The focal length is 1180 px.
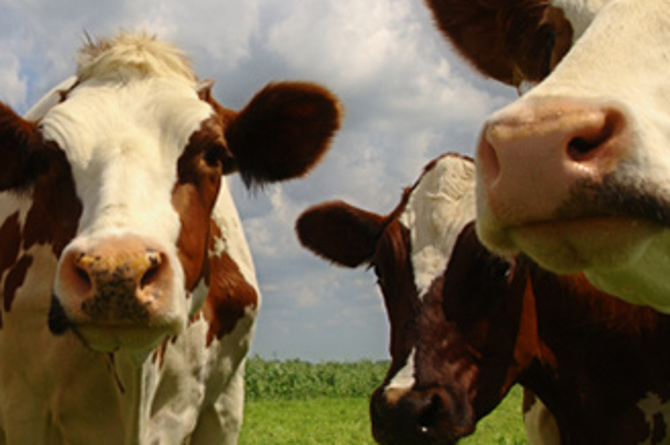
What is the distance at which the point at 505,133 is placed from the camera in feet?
8.84

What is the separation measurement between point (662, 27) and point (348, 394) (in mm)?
27098

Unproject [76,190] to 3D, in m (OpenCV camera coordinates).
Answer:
(-0.96, -0.12, 4.32)

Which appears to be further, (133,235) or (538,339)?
(538,339)

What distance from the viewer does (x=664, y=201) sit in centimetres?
271

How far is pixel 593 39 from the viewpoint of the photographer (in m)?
3.03

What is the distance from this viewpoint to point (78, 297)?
11.9 feet

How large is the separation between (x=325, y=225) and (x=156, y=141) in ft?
5.66

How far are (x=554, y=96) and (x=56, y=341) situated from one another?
2714mm

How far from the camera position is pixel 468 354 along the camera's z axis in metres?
4.99

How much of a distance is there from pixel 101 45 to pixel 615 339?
2.64 meters

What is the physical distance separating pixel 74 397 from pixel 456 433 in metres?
1.57

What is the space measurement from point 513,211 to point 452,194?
2.55 meters

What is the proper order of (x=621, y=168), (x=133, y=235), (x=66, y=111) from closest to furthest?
(x=621, y=168)
(x=133, y=235)
(x=66, y=111)

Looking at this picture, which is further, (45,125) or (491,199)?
(45,125)

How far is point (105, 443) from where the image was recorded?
4.91m

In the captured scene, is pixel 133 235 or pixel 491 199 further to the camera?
pixel 133 235

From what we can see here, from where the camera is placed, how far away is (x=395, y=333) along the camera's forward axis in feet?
17.0

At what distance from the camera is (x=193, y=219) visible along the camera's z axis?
14.4ft

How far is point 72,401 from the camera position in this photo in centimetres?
486

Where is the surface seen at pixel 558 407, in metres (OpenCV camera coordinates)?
(1.04, 0.87, 5.67)

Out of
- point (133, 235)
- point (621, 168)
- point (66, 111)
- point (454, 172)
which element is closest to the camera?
point (621, 168)

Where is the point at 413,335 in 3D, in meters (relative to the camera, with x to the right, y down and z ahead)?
(0.32, 0.47, 4.95)
